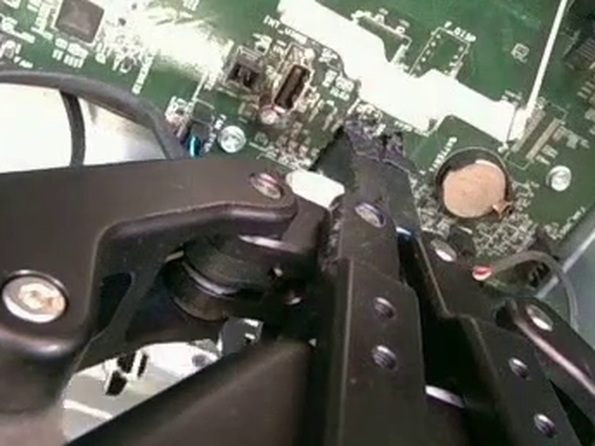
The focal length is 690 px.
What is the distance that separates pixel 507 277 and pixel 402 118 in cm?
6.8

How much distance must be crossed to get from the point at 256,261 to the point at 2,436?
5.2 centimetres

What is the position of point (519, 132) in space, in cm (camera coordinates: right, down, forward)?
(6.6, -2.7, 20.2)

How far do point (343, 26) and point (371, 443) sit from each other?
5.50 inches

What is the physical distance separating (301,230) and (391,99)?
90 mm

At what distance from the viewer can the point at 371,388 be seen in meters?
0.076

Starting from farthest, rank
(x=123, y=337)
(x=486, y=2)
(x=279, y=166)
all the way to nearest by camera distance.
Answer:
(x=279, y=166) > (x=486, y=2) > (x=123, y=337)

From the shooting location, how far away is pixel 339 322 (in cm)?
8.5

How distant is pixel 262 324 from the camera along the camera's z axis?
117 millimetres

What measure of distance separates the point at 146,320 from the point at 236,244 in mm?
18

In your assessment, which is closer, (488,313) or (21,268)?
(21,268)

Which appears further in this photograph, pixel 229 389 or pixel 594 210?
pixel 594 210

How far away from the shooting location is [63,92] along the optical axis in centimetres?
19.6

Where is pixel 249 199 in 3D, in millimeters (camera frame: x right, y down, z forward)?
(-7, -4, 108)

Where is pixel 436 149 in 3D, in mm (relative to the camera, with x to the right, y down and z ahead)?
(42, -22, 205)

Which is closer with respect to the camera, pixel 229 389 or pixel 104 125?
pixel 229 389

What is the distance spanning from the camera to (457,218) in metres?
0.218

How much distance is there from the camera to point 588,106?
0.198 metres

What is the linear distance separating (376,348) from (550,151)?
0.144m

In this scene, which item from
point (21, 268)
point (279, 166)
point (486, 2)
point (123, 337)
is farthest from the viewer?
point (279, 166)

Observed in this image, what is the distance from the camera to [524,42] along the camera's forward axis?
0.188 metres

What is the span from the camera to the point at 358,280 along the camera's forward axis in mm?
96

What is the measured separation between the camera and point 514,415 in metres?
0.082
